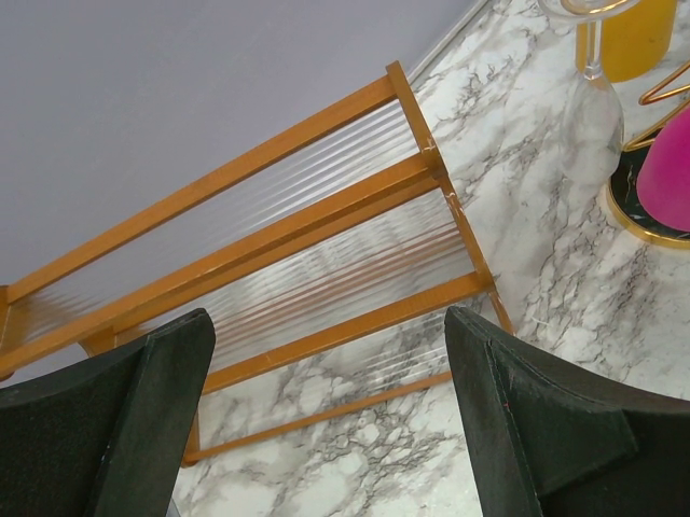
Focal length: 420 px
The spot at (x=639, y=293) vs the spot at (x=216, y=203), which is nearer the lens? spot at (x=216, y=203)
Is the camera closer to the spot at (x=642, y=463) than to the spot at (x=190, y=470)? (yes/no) Yes.
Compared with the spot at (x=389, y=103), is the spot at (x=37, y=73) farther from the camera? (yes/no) Yes.
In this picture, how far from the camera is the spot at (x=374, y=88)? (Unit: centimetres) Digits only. 32.7
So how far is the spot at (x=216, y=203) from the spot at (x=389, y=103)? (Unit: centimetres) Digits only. 17.5
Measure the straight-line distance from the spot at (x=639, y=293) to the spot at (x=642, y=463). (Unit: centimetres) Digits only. 49.1
